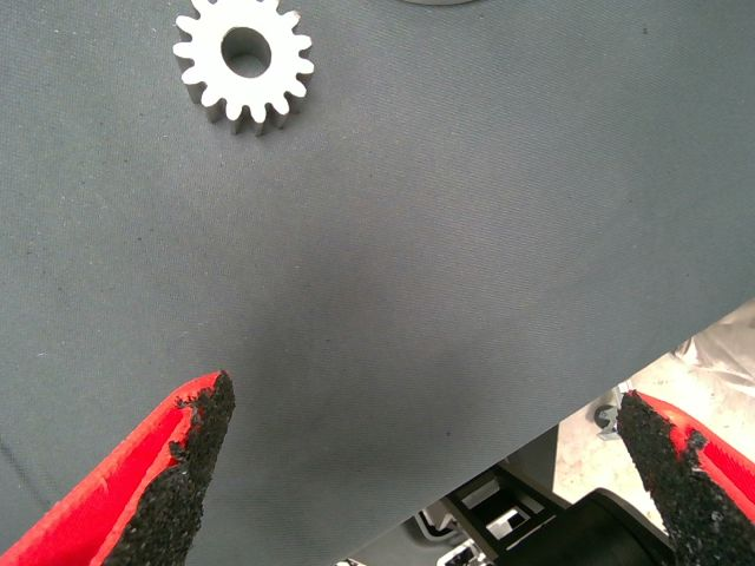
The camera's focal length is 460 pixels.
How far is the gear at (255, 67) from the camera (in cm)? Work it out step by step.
Physical size ~ 4.0 cm
Endpoints: (182, 67), (313, 67)
Size in the image = 313 - 182 = 131 px
Depth = focal length * physical size / size in the image = 460 * 4.0 / 131 = 14.0 cm
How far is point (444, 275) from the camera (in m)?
0.19
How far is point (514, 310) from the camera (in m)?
0.20
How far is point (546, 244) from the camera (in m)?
0.20
